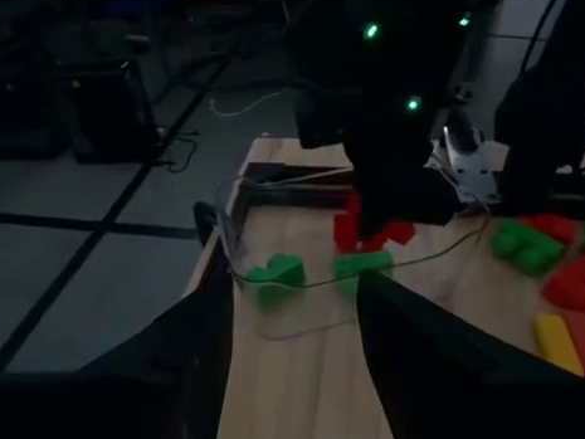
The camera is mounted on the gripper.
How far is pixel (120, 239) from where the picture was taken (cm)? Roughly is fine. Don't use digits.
one hundred eighty centimetres

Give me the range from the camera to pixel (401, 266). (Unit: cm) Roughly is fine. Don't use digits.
forty-nine centimetres

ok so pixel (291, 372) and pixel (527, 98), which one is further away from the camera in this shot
pixel (527, 98)

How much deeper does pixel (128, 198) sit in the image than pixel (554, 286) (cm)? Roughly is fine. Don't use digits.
one hundred sixty centimetres

